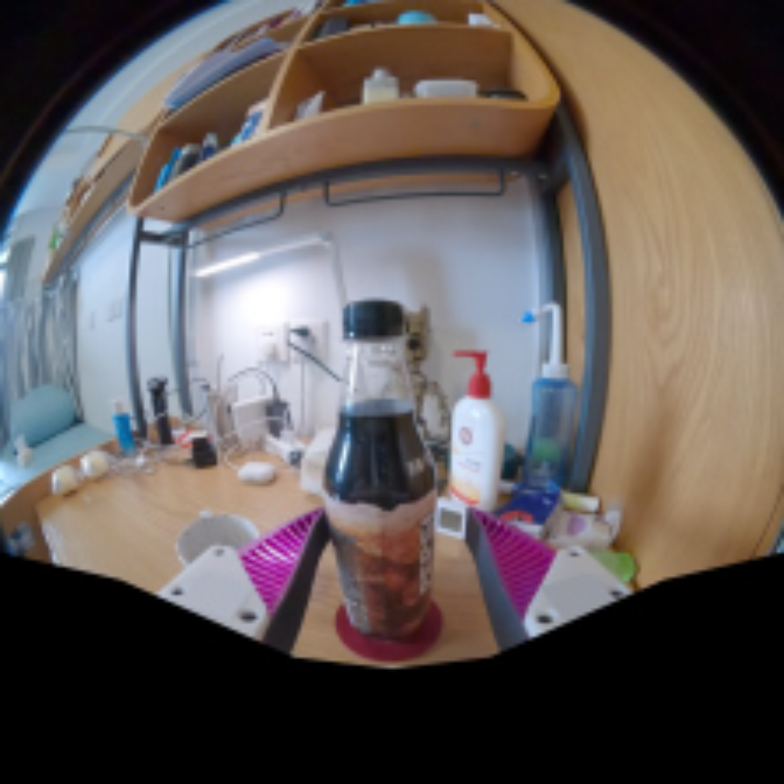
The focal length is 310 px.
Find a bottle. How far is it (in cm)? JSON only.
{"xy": [379, 474], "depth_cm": 13.6}
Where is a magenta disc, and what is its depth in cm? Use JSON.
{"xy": [376, 649], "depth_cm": 16.9}
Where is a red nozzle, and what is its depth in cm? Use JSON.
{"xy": [481, 383], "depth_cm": 34.1}
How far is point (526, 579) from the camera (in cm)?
8.0
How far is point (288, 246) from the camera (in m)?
0.508
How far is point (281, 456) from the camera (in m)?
0.528
